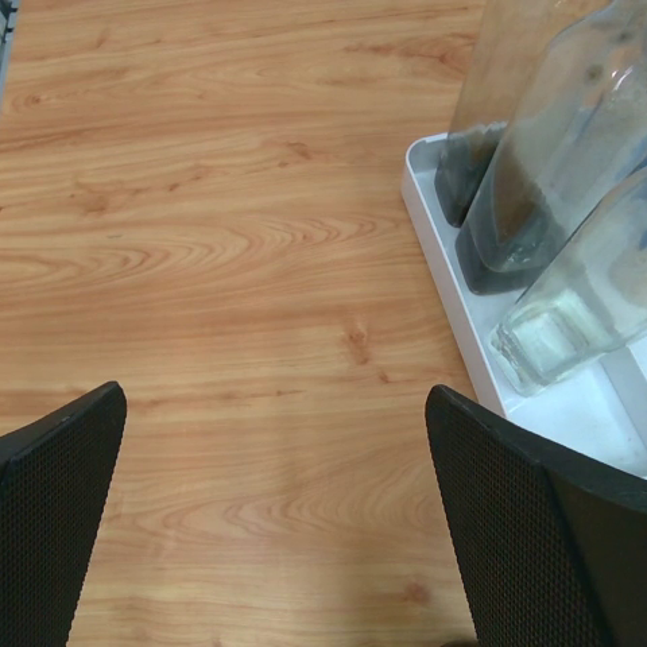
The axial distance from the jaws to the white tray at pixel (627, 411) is 105 millimetres.
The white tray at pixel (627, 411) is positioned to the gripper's right.
